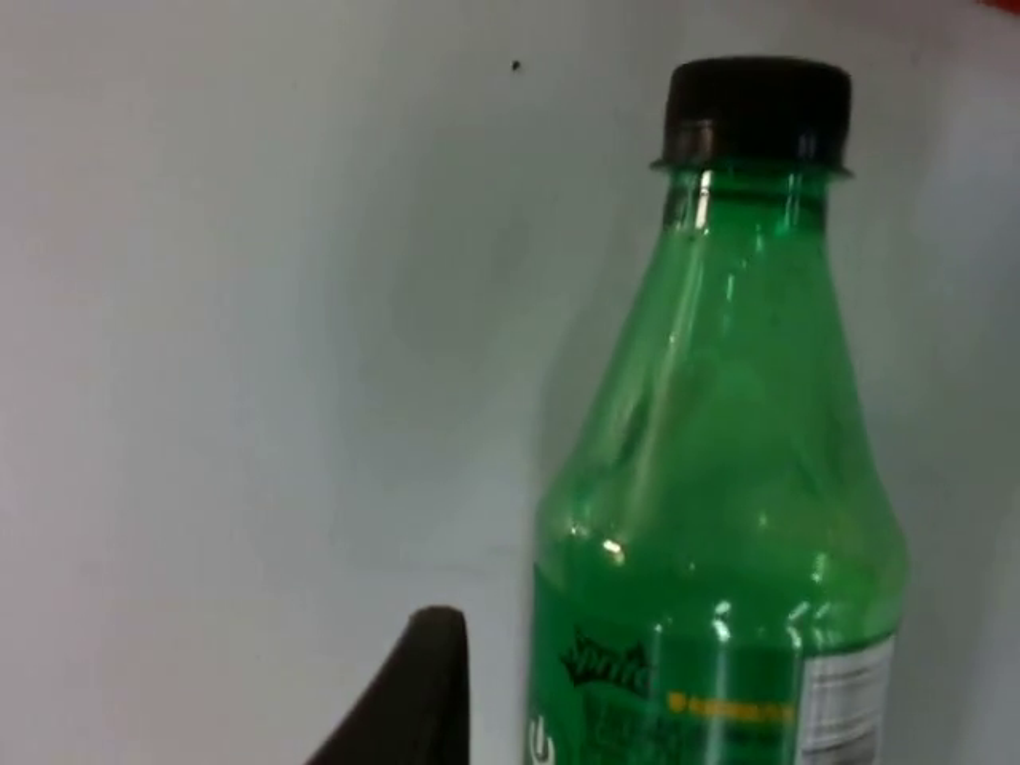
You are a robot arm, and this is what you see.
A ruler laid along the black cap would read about 1.2 in.
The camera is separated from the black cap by 6.1 in.
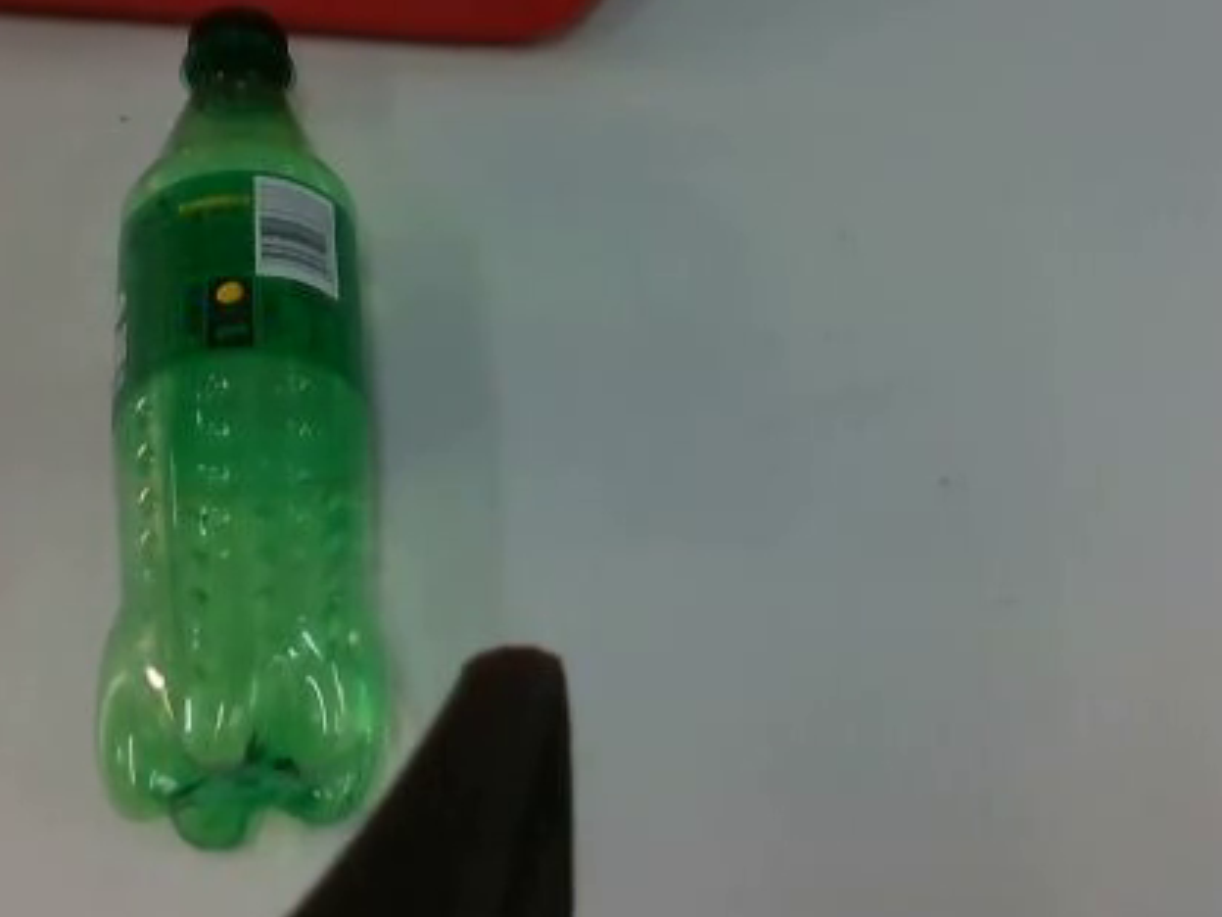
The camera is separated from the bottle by 16.1 in.
